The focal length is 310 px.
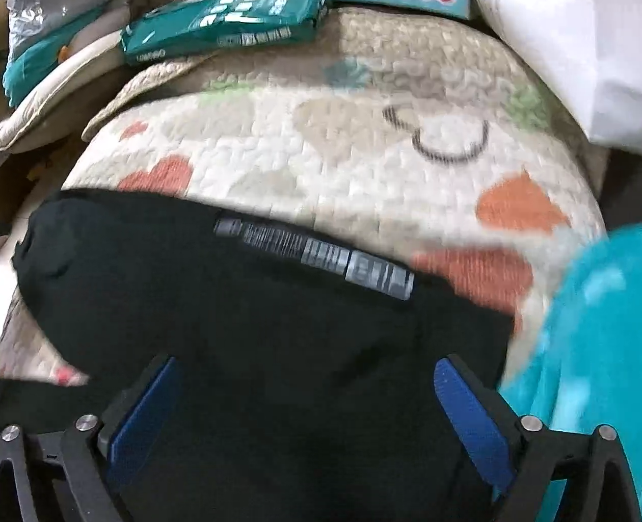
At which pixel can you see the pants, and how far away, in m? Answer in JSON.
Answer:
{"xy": [233, 322], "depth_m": 0.205}

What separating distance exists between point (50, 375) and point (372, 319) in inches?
11.22

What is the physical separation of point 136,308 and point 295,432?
0.478ft

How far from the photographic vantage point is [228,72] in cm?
37.3

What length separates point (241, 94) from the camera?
1.179 feet

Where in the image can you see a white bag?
(589, 42)

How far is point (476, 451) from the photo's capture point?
2.91 inches

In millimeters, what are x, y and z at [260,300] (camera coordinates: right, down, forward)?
(-41, 27, 211)

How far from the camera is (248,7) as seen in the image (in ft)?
1.023

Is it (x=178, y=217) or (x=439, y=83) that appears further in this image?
(x=439, y=83)

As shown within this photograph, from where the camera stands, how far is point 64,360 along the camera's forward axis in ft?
0.631

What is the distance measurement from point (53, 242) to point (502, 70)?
1.862 ft

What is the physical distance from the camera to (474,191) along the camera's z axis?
10.03 inches

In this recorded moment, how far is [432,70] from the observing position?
32.8 centimetres

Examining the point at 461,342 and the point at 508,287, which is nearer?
the point at 461,342

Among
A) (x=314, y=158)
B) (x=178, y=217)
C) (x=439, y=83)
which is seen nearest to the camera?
(x=178, y=217)

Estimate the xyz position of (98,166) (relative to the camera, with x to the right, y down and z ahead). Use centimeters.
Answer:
(-27.9, -12.1, 31.0)

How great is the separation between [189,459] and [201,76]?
46.4 cm

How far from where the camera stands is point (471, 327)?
18.3cm
